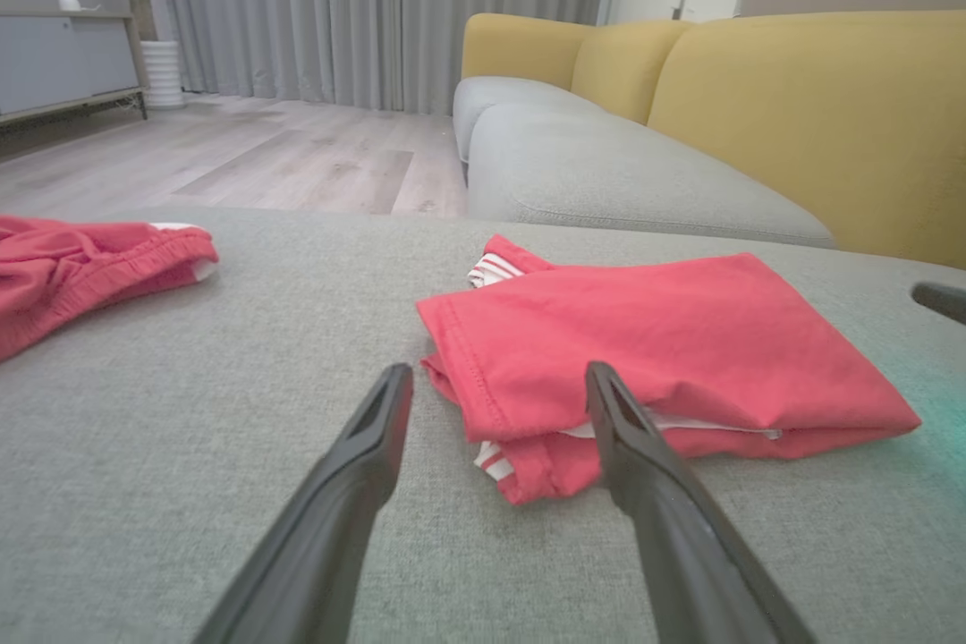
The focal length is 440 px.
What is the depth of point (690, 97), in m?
1.243
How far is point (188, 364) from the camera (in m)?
0.205
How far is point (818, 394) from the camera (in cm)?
19.3
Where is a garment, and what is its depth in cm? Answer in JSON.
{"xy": [657, 348], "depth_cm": 20.4}
